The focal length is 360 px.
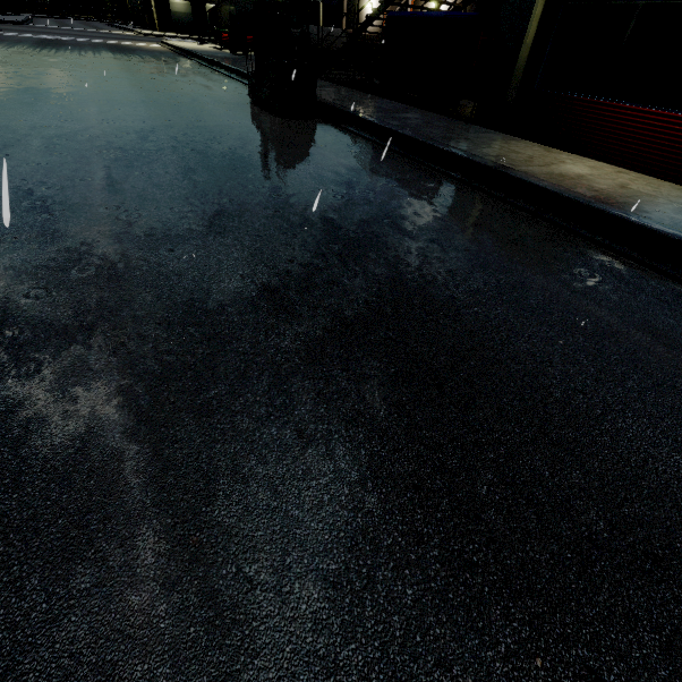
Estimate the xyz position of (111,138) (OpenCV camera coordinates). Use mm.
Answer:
(-4058, -3582, 6515)

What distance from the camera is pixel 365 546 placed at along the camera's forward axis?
158cm

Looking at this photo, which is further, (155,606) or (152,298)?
(152,298)

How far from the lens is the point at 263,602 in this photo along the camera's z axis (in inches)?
55.1

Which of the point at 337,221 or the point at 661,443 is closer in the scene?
the point at 661,443

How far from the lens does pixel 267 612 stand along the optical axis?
54.1 inches

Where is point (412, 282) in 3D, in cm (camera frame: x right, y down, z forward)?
(68, -55, 340)

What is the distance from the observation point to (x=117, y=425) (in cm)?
197

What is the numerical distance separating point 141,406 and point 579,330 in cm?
329

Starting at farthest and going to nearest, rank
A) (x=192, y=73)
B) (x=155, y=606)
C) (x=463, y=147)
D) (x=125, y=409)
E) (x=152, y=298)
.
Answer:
(x=192, y=73)
(x=463, y=147)
(x=152, y=298)
(x=125, y=409)
(x=155, y=606)

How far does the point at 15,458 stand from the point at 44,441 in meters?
0.13

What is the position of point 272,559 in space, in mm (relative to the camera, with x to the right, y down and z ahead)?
(-287, 919, 1518)

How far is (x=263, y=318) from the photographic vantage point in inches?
110

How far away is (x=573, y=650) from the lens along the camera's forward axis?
1347 mm

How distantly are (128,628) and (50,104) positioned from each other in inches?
439

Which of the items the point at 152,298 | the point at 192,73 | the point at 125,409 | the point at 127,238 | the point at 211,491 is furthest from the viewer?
the point at 192,73

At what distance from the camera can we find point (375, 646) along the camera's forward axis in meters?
1.32

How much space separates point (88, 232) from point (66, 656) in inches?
143

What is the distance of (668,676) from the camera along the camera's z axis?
51.4 inches

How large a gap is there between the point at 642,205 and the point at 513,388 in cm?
452

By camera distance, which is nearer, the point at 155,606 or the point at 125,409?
the point at 155,606

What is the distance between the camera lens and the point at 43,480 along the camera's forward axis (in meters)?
1.71

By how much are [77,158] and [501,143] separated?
7.80 m
